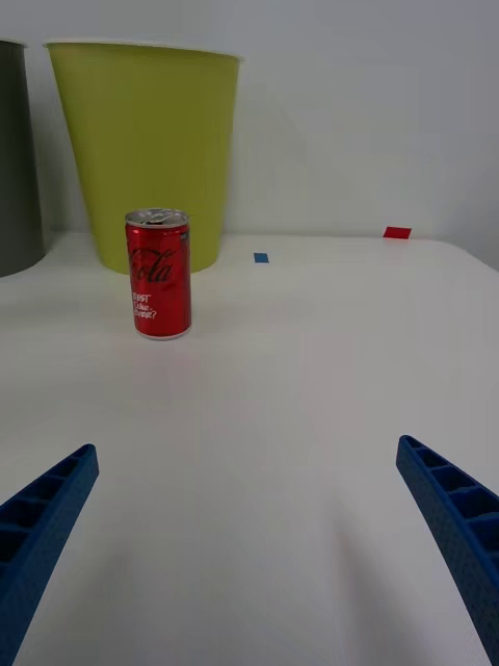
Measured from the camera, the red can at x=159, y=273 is 0.331 m away.
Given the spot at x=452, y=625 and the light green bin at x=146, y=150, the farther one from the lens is the light green bin at x=146, y=150.
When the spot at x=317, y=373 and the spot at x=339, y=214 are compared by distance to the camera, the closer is the spot at x=317, y=373.
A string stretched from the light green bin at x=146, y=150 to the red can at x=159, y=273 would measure 0.159 m.
